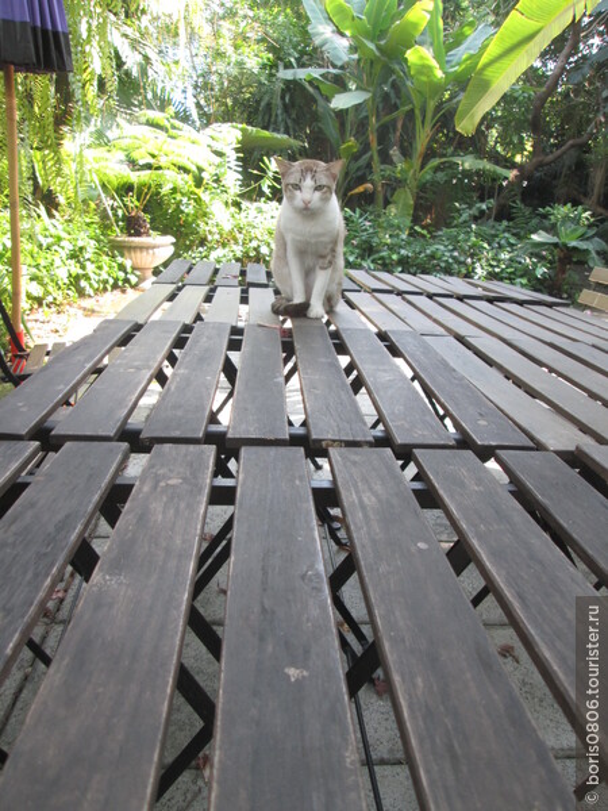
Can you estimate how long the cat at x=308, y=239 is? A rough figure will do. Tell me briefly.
Maybe 38 cm.
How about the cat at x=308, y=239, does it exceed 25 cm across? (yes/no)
No
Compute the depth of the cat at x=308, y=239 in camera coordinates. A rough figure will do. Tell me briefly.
Estimated at 162 cm.
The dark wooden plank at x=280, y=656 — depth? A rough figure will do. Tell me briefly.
It's roughly 60 cm from the lens.
